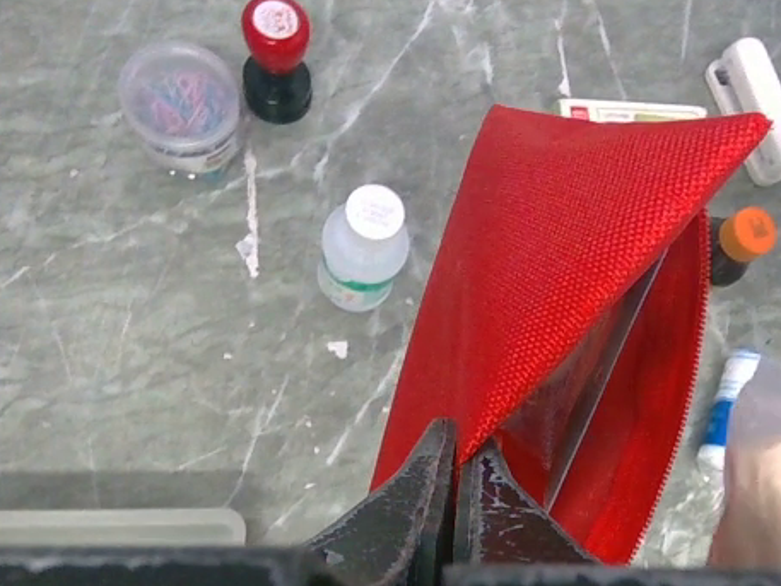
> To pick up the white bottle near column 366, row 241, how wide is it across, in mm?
46 millimeters
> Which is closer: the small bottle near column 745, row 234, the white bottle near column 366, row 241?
The white bottle
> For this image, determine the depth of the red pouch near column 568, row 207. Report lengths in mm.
135 millimeters
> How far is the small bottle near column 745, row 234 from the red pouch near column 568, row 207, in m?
0.286 meters
